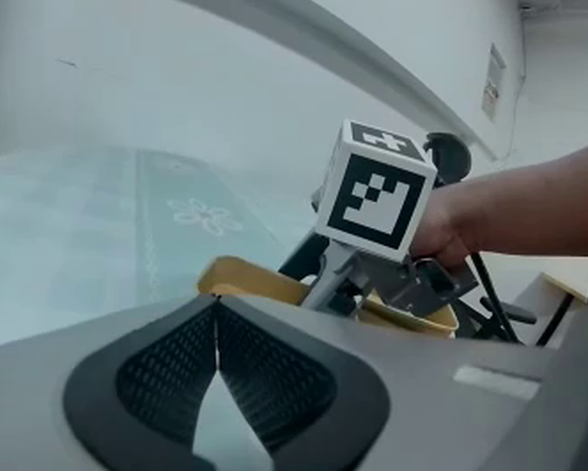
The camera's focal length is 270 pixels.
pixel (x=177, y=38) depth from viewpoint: 27.9 inches
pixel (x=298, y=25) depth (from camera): 36.9 inches
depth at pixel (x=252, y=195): 32.0 inches
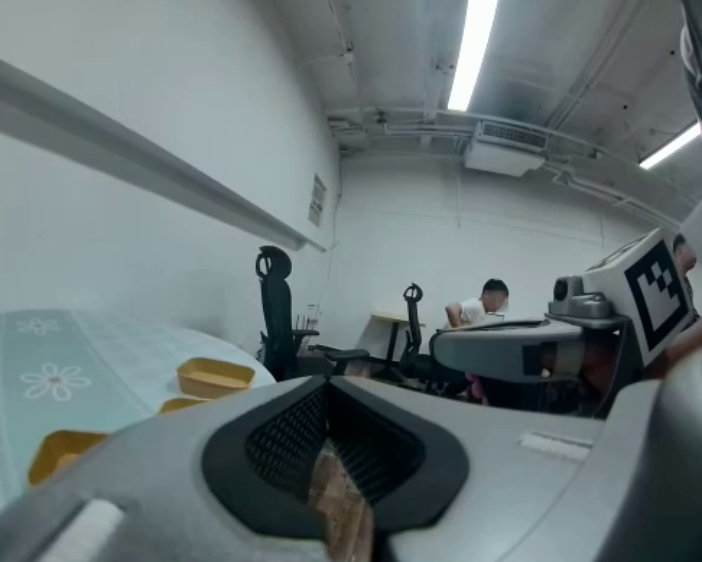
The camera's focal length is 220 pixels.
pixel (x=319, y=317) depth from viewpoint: 120.7 inches
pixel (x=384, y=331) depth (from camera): 114.9 inches
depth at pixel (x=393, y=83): 73.1 inches
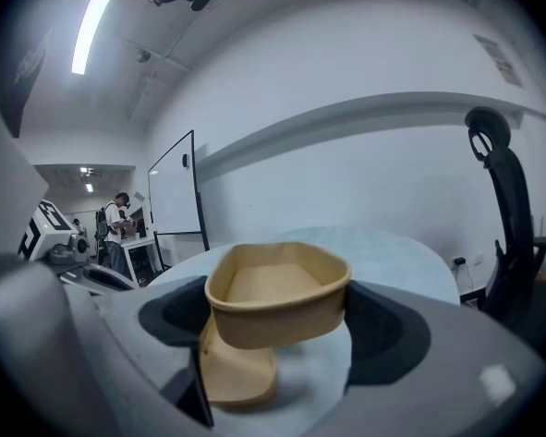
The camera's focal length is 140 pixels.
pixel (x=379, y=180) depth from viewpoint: 27.8 inches
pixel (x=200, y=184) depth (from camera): 57.0 inches
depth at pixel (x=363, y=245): 18.2 inches
